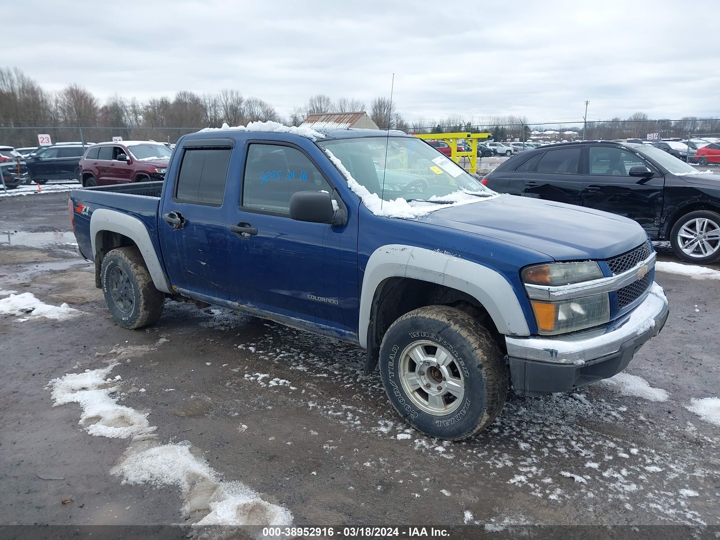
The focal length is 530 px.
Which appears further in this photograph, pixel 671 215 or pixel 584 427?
pixel 671 215

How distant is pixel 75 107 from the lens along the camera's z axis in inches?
2060

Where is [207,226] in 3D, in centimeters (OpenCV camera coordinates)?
(-123, -35, 427)

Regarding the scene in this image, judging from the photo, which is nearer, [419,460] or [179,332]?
[419,460]

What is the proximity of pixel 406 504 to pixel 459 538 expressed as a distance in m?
0.33

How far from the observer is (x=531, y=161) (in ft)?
29.0

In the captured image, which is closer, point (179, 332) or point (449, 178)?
point (449, 178)

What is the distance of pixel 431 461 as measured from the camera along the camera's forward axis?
306cm

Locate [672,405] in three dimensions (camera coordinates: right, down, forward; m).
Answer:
(2.16, 0.94, 3.65)

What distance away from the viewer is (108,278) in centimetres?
539

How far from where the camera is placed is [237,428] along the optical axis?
3445 mm

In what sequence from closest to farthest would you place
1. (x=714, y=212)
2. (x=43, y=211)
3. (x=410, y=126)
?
(x=714, y=212) → (x=43, y=211) → (x=410, y=126)

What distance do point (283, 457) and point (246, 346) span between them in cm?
191

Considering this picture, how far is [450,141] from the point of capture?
85.6 feet

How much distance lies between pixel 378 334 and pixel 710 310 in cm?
411

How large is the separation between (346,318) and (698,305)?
14.3 feet

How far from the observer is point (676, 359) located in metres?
4.39

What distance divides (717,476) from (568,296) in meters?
1.30

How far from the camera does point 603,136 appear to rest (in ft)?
74.1

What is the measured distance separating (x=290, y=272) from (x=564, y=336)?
1878 millimetres

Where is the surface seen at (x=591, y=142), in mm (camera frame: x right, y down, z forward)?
(3666, -2030, 8398)

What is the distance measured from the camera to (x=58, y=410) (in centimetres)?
374

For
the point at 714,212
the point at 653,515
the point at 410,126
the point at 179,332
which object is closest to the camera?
the point at 653,515
